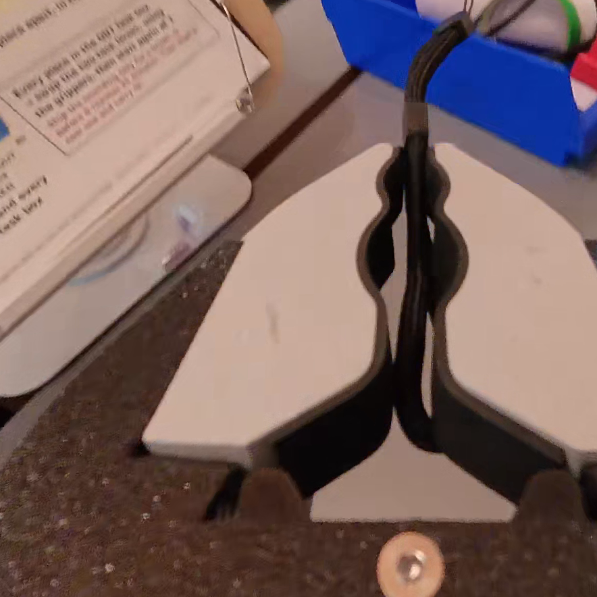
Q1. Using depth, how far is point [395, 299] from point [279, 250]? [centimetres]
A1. 28.4

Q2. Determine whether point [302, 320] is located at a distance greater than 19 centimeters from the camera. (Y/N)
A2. N.

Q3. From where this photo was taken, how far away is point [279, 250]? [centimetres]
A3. 9.5

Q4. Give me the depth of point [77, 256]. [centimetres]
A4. 32.4

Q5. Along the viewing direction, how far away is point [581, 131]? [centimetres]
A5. 32.8

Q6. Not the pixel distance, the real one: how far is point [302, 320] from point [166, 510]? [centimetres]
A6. 2.8

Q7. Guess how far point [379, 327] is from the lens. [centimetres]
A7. 7.9

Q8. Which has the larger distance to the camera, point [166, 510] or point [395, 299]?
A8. point [395, 299]

